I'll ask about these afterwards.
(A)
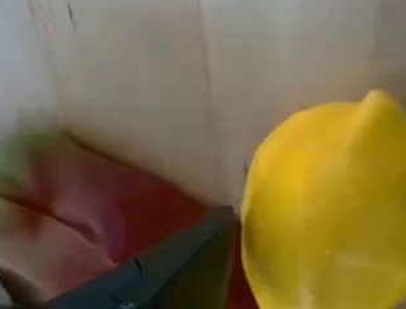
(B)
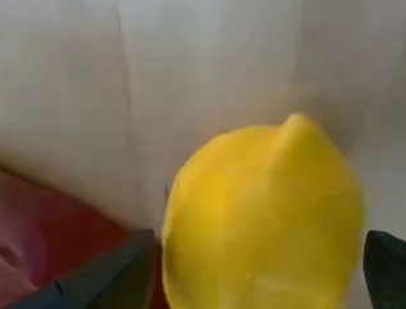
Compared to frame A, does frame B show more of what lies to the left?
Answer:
no
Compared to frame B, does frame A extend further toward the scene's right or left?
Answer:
left
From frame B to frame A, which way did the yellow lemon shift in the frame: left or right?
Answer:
right
